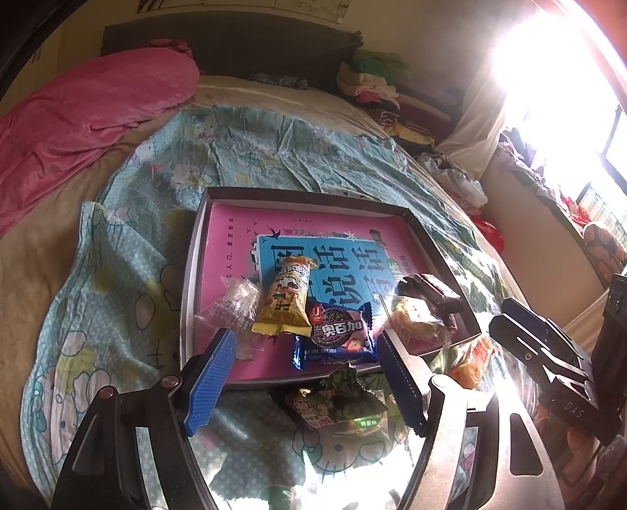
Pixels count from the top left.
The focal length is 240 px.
Q: The spot at (198, 190) vs the spot at (278, 62), which is nearer the lens?
A) the spot at (198, 190)
B) the spot at (278, 62)
A: A
Q: The spot at (451, 283) vs the spot at (381, 205), which is nearer the lens?
A) the spot at (381, 205)
B) the spot at (451, 283)
A: B
Q: The spot at (377, 273) vs the spot at (153, 232), which is nearer the lens?
A) the spot at (153, 232)
B) the spot at (377, 273)
A: A
Q: In the actual world, the spot at (381, 205) is how far from the spot at (198, 190)?
A) 2099 millimeters
B) 1056 millimeters
C) 267 millimeters
D) 531 millimeters
A: C
Q: Please tell me the depth of the spot at (135, 280) as seen from the camera.
A) 384 millimeters
B) 182 millimeters
A: B
